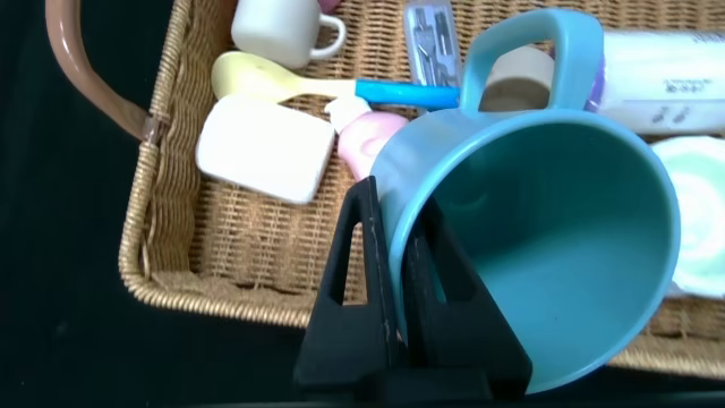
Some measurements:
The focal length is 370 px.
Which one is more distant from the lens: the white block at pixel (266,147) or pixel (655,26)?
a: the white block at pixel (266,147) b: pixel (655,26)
b
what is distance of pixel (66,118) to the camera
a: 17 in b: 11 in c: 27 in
b
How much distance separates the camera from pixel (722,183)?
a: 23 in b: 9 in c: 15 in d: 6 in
b
